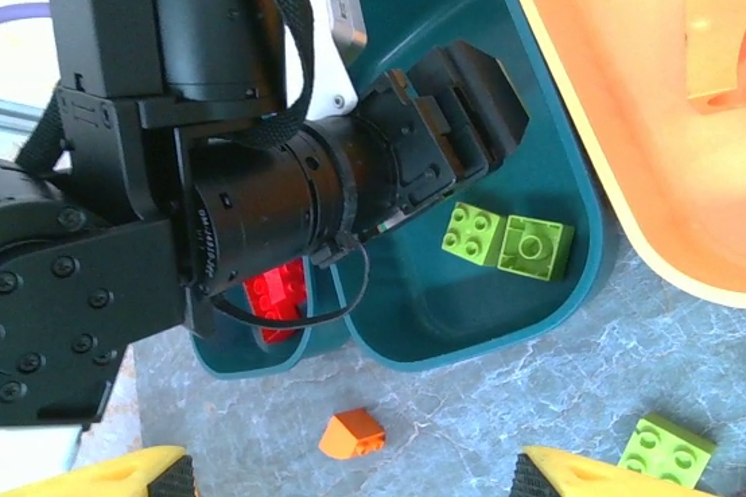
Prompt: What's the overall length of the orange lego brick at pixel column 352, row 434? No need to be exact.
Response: 2 in.

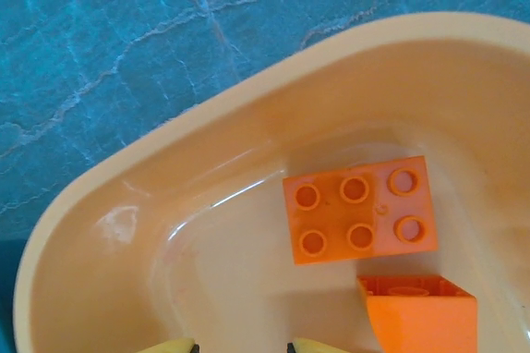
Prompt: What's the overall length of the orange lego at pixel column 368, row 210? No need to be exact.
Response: 2 in.

